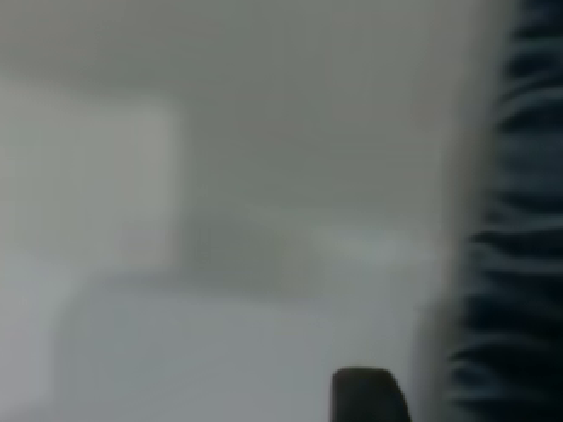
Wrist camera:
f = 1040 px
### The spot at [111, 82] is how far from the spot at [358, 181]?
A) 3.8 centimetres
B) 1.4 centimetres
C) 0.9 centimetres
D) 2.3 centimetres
A) 3.8 centimetres

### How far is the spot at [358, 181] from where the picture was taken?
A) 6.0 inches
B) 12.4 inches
A) 6.0 inches

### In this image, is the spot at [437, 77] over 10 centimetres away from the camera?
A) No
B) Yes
B) Yes

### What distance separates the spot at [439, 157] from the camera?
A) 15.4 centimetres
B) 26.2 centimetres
A) 15.4 centimetres

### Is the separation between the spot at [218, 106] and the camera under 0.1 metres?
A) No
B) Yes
A) No

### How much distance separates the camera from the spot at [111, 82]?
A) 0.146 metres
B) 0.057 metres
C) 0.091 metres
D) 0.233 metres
A) 0.146 metres

